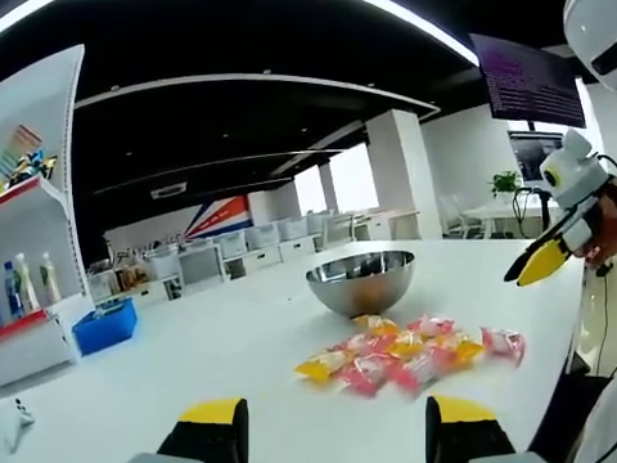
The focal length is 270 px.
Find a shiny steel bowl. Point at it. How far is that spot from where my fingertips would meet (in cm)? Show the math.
Where the fingertips would meet: pixel (330, 375), depth ≈ 12.4 cm
Shiny steel bowl: pixel (360, 284), depth ≈ 39.8 cm
Forward = object depth - fingertip depth = 39.8 - 12.4 = 27.4 cm
Right of the fingertips ≈ 4.0 cm
Down from the fingertips ≈ -3.0 cm
Total distance = √(forward² + right² + down²) = √(27.4² + 4.0² + (-3.0)²) = 27.9 cm
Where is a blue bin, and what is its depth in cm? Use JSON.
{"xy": [109, 324], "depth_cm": 55.4}
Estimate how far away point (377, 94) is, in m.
3.543
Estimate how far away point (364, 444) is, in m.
0.199
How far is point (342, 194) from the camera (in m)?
5.557
